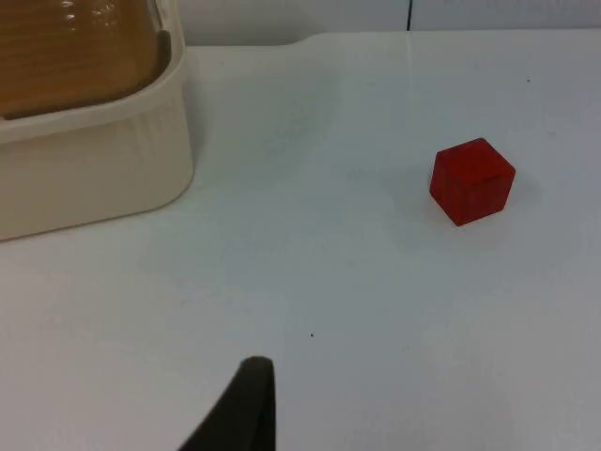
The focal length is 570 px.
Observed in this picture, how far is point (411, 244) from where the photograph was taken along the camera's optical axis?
20.20 inches

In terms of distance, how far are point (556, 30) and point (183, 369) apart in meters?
0.636

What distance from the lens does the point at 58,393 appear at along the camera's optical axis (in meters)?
0.430

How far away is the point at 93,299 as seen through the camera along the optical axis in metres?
0.486

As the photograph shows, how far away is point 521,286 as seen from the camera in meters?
0.478

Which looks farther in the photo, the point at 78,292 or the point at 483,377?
the point at 78,292

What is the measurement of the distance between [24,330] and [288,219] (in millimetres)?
242

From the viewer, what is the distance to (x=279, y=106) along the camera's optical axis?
2.160ft

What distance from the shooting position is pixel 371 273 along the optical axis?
49.2cm

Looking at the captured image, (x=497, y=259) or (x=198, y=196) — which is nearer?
(x=497, y=259)

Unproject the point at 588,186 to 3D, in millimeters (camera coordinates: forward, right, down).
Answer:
(553, 277, -53)

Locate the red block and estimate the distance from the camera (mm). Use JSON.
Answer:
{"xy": [471, 181], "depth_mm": 491}

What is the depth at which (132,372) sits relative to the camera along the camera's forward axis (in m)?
0.438

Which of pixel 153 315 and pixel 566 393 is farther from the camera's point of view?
pixel 153 315

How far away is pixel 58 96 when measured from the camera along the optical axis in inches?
17.07

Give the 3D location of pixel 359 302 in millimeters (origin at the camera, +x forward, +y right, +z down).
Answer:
(474, 49, 50)

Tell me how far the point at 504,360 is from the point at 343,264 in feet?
0.494

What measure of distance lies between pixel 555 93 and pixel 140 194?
47.0cm
